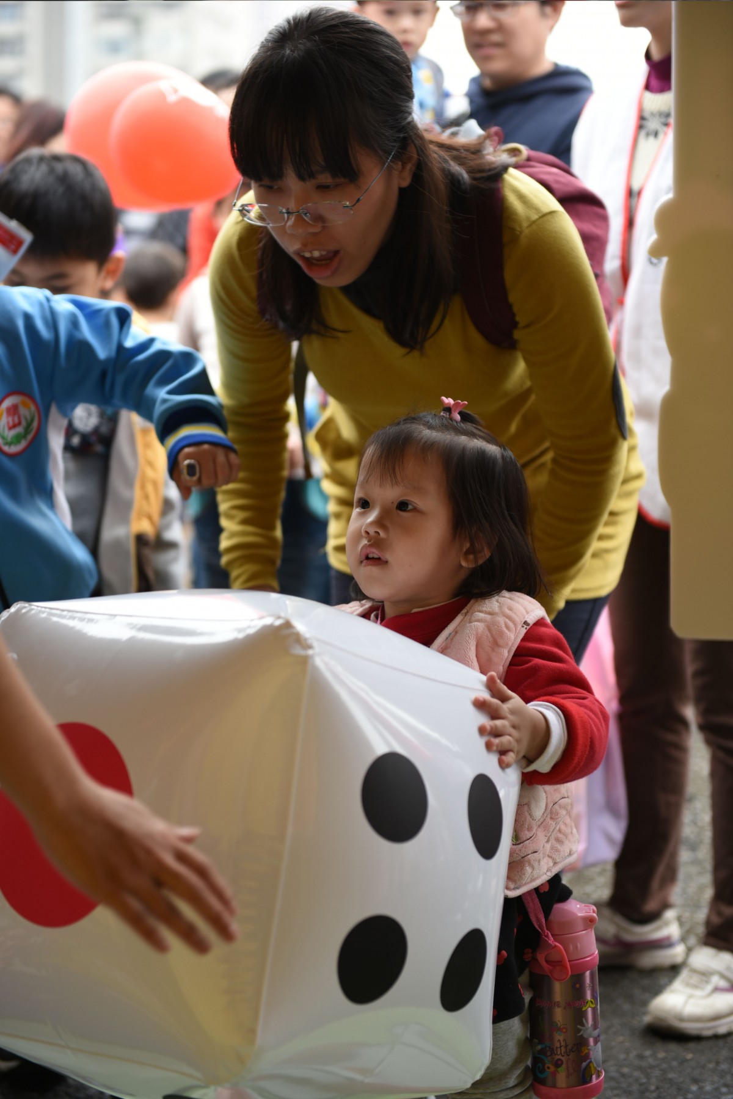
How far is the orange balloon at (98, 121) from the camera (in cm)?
379.9
